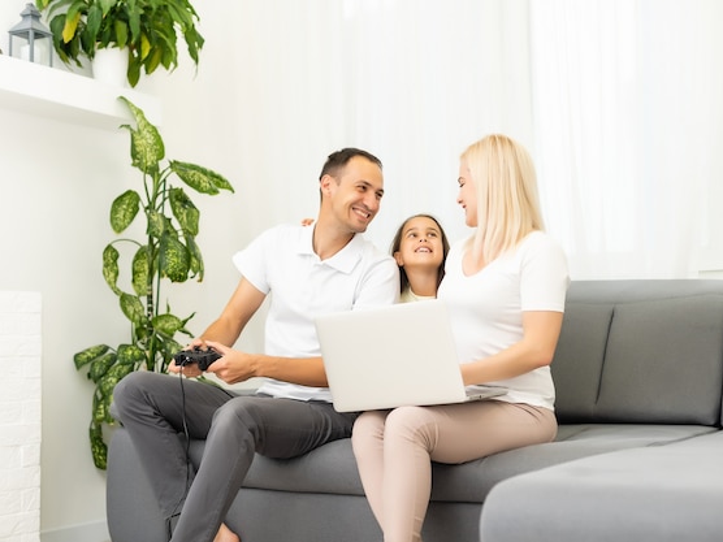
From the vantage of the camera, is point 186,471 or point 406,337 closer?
point 406,337

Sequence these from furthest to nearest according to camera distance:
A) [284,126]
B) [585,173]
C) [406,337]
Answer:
[284,126]
[585,173]
[406,337]

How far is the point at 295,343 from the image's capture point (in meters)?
2.91

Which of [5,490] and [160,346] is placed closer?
[5,490]

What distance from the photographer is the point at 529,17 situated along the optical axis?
3.66 meters

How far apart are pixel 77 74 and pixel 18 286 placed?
2.65 ft

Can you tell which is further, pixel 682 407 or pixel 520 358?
pixel 682 407

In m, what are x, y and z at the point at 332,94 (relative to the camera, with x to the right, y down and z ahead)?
(-0.13, -0.76, 4.29)

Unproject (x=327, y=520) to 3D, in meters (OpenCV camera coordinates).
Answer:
(-0.09, 0.65, 2.59)

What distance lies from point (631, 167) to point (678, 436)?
3.82 ft

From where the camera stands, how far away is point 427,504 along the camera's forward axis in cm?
219

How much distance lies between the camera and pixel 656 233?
330cm

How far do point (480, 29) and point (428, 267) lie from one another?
116cm

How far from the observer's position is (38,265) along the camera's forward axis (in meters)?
3.68

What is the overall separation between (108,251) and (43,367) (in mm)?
485

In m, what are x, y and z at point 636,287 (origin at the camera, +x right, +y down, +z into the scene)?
(0.85, 0.05, 3.08)

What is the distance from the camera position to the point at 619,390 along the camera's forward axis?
2895 millimetres

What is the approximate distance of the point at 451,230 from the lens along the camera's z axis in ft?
12.6

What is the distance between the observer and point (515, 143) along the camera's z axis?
2.58 m

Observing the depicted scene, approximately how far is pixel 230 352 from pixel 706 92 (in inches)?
68.8

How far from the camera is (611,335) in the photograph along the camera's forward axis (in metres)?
2.98

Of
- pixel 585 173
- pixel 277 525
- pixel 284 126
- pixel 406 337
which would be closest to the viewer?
pixel 406 337

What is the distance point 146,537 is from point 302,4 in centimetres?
248
